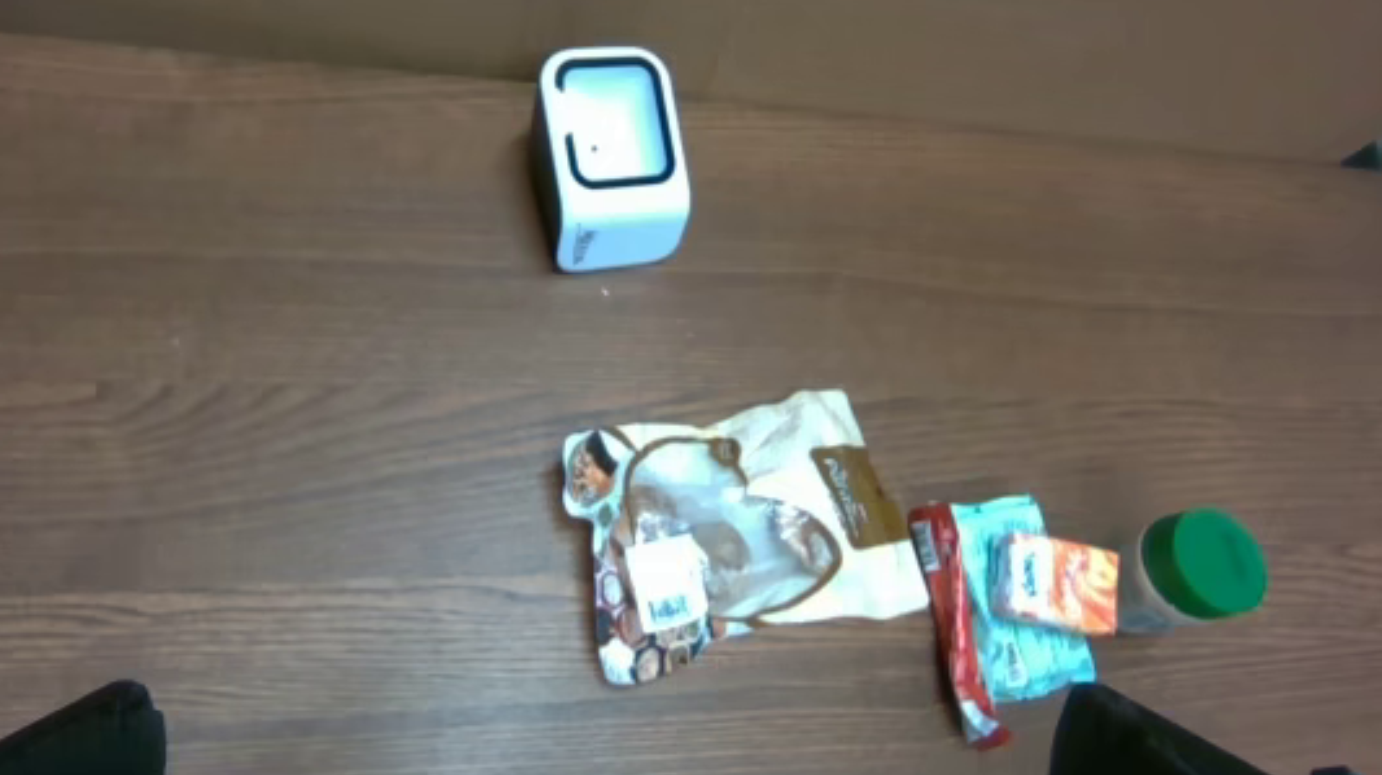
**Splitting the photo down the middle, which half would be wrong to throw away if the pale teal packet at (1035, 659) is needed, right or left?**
right

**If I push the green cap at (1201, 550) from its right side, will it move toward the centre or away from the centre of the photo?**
toward the centre

